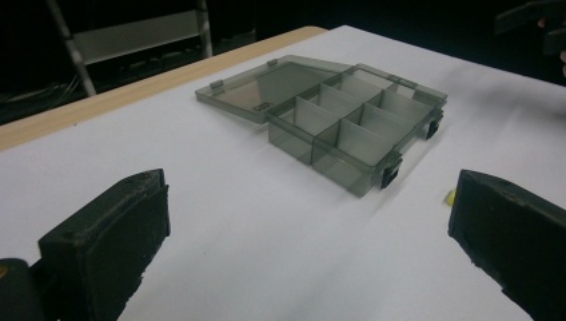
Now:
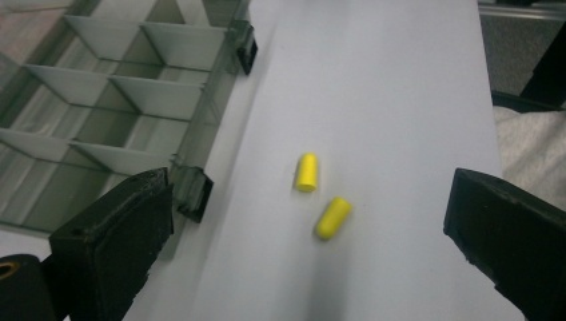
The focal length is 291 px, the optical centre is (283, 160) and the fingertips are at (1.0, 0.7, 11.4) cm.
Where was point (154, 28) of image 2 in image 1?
[389, 94]
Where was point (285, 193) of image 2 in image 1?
[438, 201]
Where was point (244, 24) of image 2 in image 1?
[440, 112]
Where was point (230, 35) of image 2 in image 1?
[432, 113]
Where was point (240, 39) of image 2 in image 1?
[435, 118]
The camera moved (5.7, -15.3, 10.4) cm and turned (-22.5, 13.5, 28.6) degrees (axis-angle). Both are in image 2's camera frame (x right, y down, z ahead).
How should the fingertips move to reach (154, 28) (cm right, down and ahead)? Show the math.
Same point in image 1: (389, 94)
Lens distortion: small
With the camera's turn undone = (389, 94) rotated by (22.5, -13.5, -28.6) degrees = (250, -71)
Parallax in y = -71 − 28 = -99 px
Pixels from centre = -71 − 160 = -231 px
Depth = (focal length × move down − pixels from centre × move ahead) / parallax = (291 × (-15.3) − (-231) × 10.4) / (-99) = (-4452.3 − (-2402.4)) / (-99) = -2049.9 / (-99) = 20.7 cm
Right of the camera ≈ -9.3 cm
Down from the camera ≈ -9.5 cm
Offset = (right, down, depth) − fingertips = (-9.3, -9.5, 20.7) − (1.0, 0.7, 11.4) = (-10.3, -10.2, 9.3) cm
Would the fingertips close on that exact spot? no
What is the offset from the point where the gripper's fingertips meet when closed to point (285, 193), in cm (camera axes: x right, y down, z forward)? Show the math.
Same point in image 1: (438, 201)
Lens distortion: small
With the camera's turn undone = (438, 201) rotated by (22.5, -13.5, -28.6) degrees = (340, 28)
Parallax in y = 28 − 193 = -165 px
Pixels from centre = 28 − 160 = -132 px
Depth = (focal length × move down − pixels from centre × move ahead) / parallax = (291 × (-15.3) − (-132) × 10.4) / (-165) = (-4452.3 − (-1372.8)) / (-165) = -3079.5 / (-165) = 18.7 cm
Right of the camera = (x − centre x) × depth / focal length = (285 − 283) × 18.7 / 291 = 0.1 cm
Down from the camera = (y − centre y) × depth / focal length = (193 − 160) × 18.7 / 291 = 2.1 cm
Offset = (right, down, depth) − fingertips = (0.1, 2.1, 18.7) − (1.0, 0.7, 11.4) = (-0.9, 1.4, 7.3) cm
Would the fingertips close on that exact spot? no
